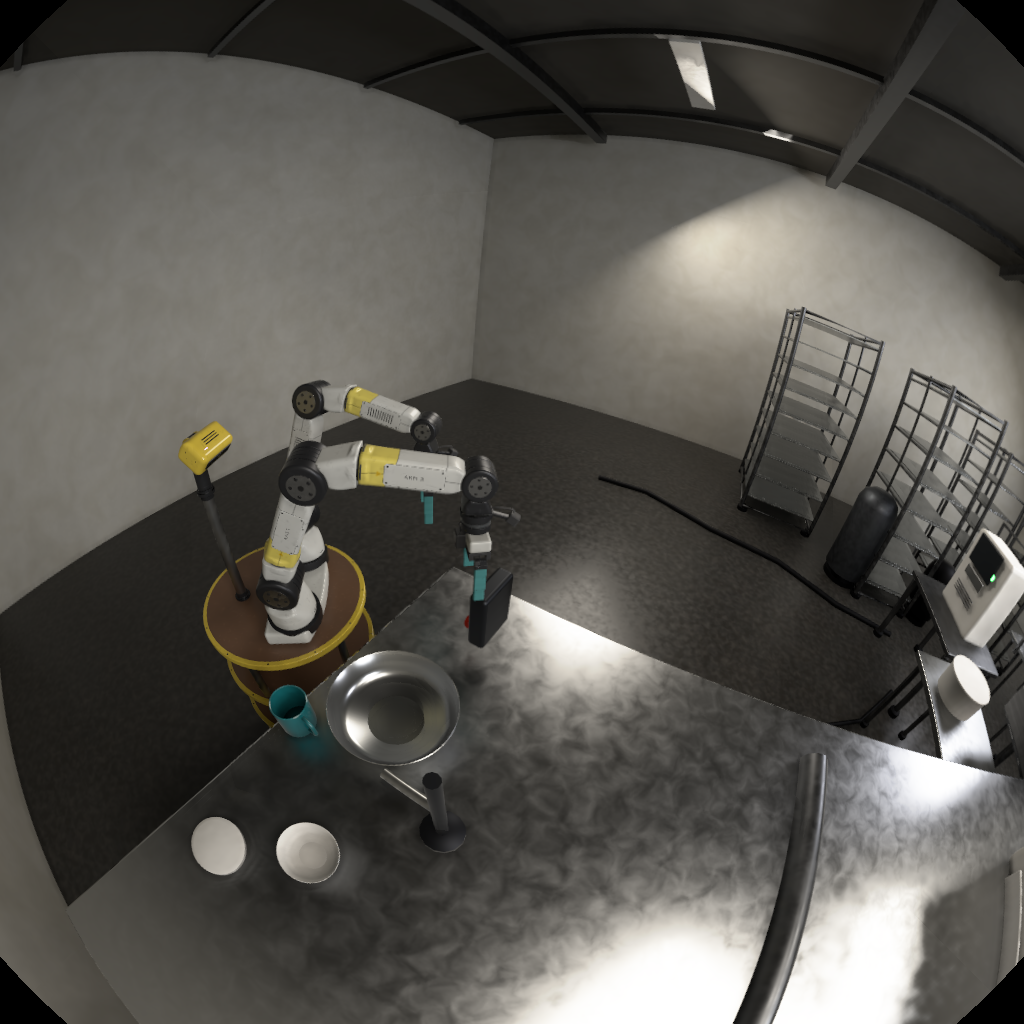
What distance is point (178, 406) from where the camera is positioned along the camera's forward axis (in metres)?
2.675

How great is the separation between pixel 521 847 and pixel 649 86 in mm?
5210

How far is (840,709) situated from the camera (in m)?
1.809

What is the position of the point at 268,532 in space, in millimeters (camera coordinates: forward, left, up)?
(2771, 1880, -158)

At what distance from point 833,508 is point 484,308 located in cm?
591.0

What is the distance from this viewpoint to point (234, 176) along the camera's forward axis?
6.841 ft

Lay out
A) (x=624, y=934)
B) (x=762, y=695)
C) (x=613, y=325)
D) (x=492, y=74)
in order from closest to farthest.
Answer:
(x=624, y=934)
(x=762, y=695)
(x=492, y=74)
(x=613, y=325)

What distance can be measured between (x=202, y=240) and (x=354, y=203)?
1.784m

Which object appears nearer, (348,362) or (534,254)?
(348,362)

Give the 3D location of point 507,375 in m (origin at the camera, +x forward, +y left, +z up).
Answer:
(6.334, 0.072, 2.197)

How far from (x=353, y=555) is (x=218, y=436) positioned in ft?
6.358

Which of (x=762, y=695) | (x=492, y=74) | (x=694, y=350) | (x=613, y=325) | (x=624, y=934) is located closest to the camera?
(x=624, y=934)

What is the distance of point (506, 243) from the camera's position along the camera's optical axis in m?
5.263

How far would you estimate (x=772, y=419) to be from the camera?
3256 millimetres

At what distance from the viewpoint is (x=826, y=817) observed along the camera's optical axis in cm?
64.5

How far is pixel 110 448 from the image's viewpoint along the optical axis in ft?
7.147

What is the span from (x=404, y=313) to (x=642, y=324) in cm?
316.4

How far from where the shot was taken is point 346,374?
435.8cm

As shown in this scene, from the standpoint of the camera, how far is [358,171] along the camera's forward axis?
3110 mm

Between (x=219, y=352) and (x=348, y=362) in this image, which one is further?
(x=348, y=362)

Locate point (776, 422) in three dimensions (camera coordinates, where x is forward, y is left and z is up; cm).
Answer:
(368.7, -284.3, 96.2)

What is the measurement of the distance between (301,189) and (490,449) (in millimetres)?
3455

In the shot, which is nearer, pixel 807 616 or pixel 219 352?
pixel 807 616
